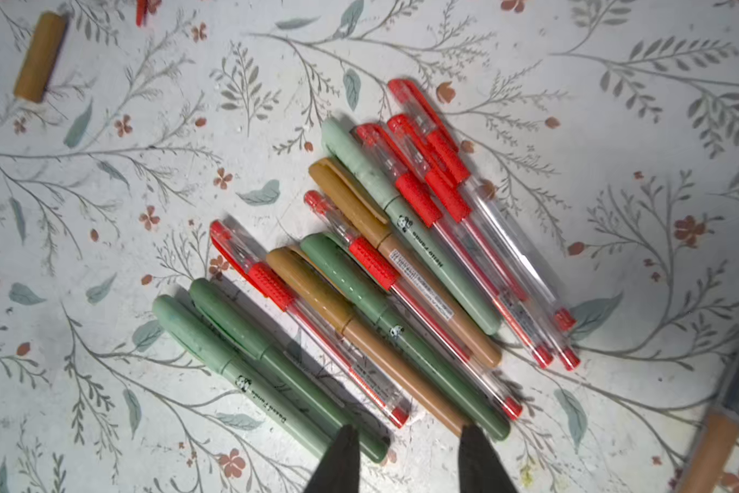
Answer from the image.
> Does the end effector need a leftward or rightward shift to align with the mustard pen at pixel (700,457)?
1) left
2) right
2
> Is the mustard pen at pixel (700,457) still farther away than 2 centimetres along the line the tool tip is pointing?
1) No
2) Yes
2
